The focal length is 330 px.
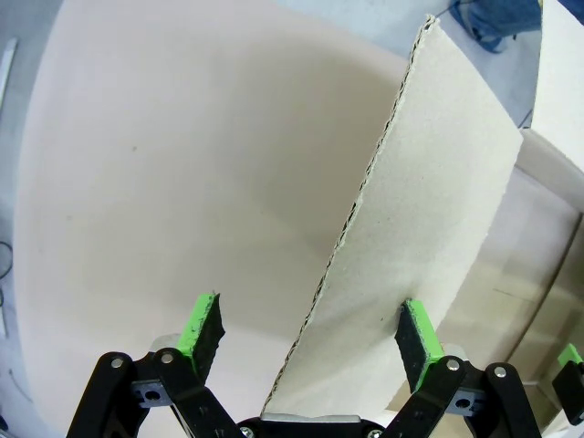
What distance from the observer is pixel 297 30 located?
23.1 cm

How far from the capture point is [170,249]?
27.7 cm

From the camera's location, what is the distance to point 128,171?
10.05 inches

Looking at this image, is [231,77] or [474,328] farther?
[474,328]

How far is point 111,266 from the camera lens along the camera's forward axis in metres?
0.28

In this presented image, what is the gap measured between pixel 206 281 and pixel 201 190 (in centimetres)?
8.3

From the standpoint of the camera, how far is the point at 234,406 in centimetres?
33.7

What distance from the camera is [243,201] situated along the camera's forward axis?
0.27 meters

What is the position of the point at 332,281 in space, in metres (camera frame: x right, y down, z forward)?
(0.014, 0.020, 0.112)

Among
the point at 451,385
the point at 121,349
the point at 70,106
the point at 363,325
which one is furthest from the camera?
the point at 121,349

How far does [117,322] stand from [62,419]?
9.92 inches

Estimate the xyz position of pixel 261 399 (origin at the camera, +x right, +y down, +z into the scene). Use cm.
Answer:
(-3.4, 19.6, 33.4)

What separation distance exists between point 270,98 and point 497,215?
0.785 feet

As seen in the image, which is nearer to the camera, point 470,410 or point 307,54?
point 470,410

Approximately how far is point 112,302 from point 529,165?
1.351 ft

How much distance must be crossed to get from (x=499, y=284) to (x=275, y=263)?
0.792 ft

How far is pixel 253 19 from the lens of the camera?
0.23m

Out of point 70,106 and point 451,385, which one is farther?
point 70,106

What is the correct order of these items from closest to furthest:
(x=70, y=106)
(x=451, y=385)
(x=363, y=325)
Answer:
(x=451, y=385)
(x=363, y=325)
(x=70, y=106)

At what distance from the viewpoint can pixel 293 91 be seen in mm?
246

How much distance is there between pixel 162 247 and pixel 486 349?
0.38 m

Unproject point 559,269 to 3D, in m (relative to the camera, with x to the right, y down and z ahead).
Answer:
(0.328, 0.056, 0.307)

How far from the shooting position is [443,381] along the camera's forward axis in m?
0.09
